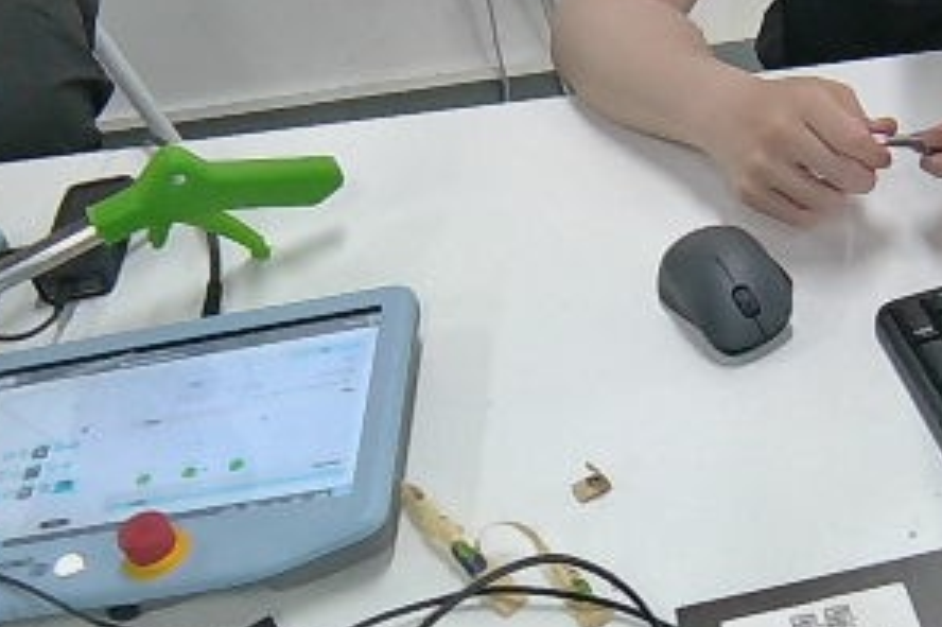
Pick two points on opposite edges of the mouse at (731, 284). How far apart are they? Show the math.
True size ~ 6.2 cm
Edge pixels: (692, 324), (766, 249)
Apparent size = sqrt((766 - 692)**2 + (324 - 249)**2) = 105 px
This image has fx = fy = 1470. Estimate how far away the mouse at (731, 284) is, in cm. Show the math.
Depth = focal length * true size / apparent size = 1470 * 6.2 / 105 = 86.8 cm
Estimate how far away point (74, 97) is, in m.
1.327
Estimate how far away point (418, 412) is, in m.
0.871
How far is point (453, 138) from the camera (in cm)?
109.0
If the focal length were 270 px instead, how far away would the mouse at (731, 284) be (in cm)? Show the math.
Depth = focal length * true size / apparent size = 270 * 6.2 / 105 = 15.9 cm
